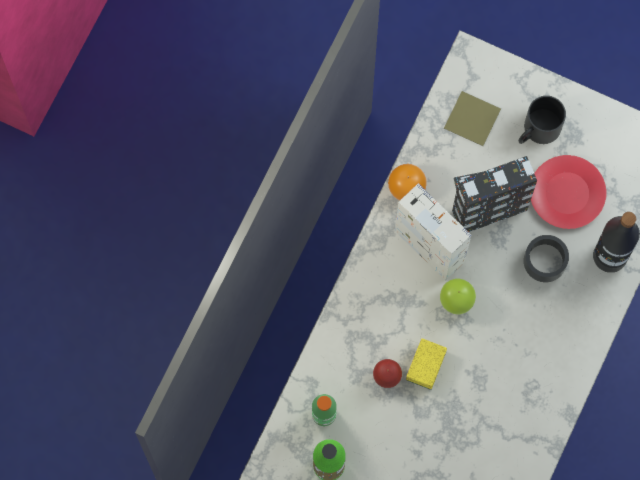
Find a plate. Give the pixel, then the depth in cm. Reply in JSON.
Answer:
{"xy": [568, 192], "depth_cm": 488.2}

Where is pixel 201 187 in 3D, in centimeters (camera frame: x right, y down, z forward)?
(-30.8, -13.7, 579.6)

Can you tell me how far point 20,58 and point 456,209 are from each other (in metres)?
1.230

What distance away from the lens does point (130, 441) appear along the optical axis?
5.622m

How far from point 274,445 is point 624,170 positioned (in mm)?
980

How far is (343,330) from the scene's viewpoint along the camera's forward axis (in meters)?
4.805

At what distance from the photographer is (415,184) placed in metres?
4.814

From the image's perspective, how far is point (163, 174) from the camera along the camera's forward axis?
5.805 m

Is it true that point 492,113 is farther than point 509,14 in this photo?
No

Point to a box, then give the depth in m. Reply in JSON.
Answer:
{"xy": [432, 231], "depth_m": 4.625}

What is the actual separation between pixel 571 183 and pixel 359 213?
99.9 cm

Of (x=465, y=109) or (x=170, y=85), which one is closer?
(x=465, y=109)

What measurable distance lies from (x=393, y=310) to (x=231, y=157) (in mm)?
1135

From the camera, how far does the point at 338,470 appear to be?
4619 mm

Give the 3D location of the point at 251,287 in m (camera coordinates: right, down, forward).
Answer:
(-0.158, 0.110, 5.142)

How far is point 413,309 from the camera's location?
4.817m

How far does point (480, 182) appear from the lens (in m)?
4.646

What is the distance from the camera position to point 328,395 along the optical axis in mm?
4673
